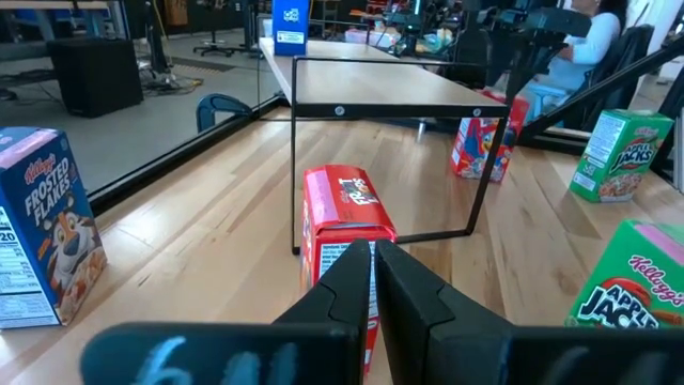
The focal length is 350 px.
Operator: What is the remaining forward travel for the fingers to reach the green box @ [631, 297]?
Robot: 6.7 cm
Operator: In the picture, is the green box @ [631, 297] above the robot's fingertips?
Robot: No
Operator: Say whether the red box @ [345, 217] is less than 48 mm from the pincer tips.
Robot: No
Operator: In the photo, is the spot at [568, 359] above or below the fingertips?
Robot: Below
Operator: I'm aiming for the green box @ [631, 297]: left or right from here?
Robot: Right
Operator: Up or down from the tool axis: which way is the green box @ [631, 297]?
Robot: Down
